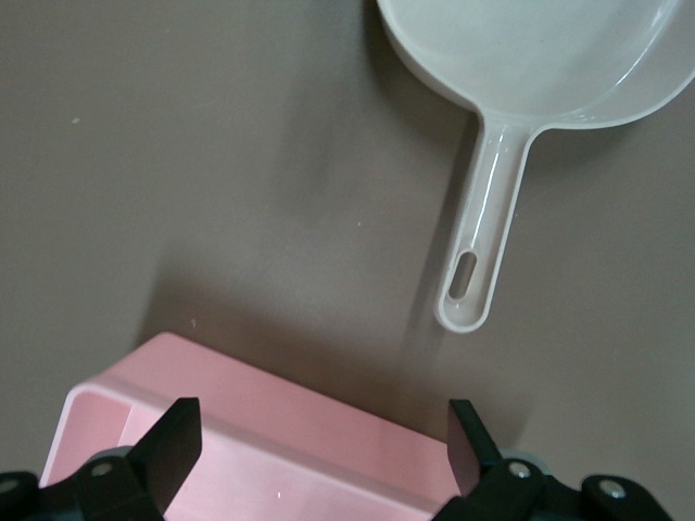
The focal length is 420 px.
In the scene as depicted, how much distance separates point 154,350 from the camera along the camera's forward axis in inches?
11.96

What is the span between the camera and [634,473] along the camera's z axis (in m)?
0.377

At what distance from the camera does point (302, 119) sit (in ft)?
0.996

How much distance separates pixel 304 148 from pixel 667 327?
0.327 metres

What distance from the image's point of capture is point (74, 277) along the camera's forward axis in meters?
0.330

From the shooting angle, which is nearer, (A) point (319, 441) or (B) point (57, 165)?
(A) point (319, 441)

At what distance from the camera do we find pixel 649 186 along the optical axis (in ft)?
1.038

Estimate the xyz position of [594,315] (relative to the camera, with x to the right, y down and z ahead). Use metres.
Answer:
(0.199, 0.041, 0.341)

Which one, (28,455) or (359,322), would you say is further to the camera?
(28,455)

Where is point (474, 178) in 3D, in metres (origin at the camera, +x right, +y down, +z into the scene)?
(0.072, -0.051, 0.247)

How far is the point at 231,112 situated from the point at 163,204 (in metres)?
0.087

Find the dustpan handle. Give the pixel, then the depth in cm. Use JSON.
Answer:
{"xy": [483, 233], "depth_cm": 24.7}

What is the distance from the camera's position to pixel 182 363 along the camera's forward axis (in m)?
0.305

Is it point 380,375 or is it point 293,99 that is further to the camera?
point 380,375

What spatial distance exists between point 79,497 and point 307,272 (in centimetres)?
24.2

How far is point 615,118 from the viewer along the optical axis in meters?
0.269

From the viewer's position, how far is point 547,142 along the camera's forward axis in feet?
1.010

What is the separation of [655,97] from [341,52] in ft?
0.684
